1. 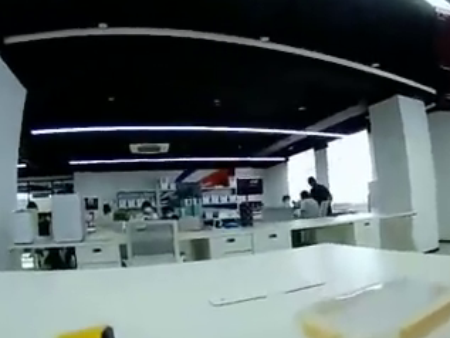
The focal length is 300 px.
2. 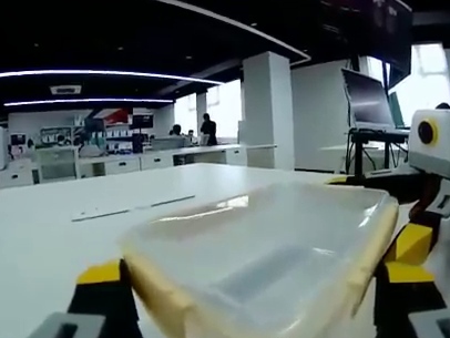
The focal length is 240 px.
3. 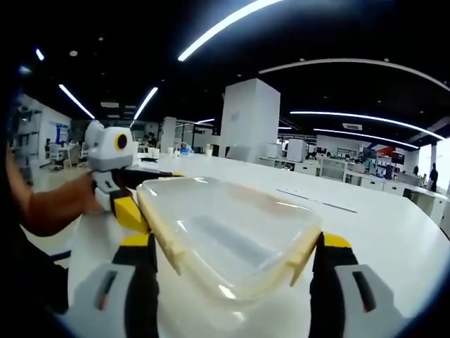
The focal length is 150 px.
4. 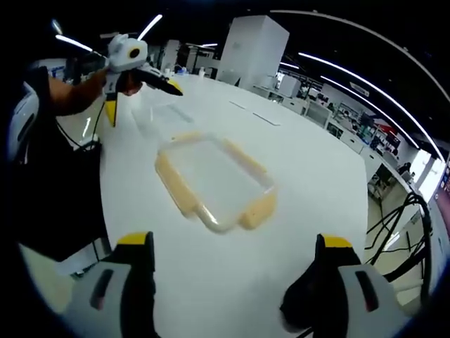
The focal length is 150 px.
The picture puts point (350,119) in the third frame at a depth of 13.2ft.
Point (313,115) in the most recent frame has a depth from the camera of 6.6ft.
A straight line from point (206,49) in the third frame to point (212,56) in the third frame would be 0.8ft long.
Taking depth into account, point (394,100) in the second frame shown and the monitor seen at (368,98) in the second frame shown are 2.3ft apart.
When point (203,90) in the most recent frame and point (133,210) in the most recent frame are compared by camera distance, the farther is point (203,90) in the most recent frame.
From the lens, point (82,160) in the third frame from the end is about 7.0ft away.
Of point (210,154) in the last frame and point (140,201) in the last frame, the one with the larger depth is point (210,154) in the last frame.
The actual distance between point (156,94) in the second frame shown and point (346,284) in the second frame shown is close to 21.2ft.
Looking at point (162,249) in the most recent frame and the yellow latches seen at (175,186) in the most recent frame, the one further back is the yellow latches seen at (175,186) in the most recent frame.
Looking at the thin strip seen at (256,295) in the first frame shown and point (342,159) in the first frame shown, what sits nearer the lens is the thin strip seen at (256,295) in the first frame shown.
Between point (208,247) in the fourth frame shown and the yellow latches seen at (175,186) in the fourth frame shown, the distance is 0.3ft.
